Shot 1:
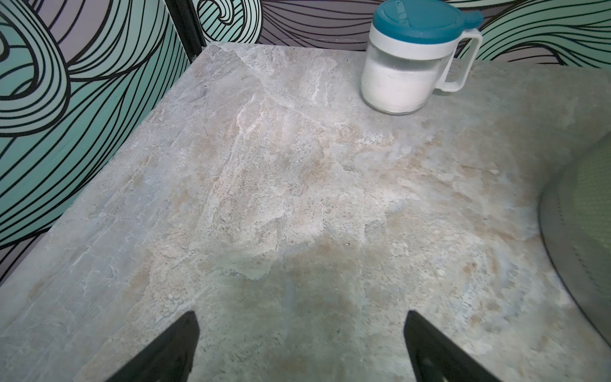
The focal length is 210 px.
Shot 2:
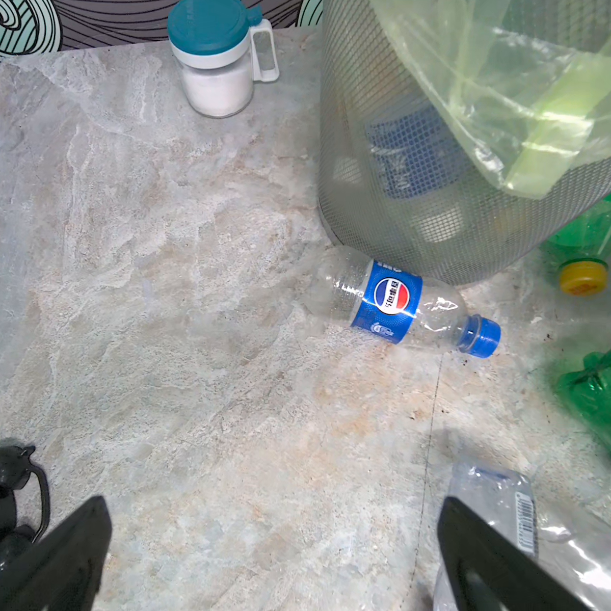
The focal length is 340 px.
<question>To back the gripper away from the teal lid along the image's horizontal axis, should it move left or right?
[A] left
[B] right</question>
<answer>B</answer>
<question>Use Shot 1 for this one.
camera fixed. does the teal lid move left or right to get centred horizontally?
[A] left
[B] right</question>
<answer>A</answer>
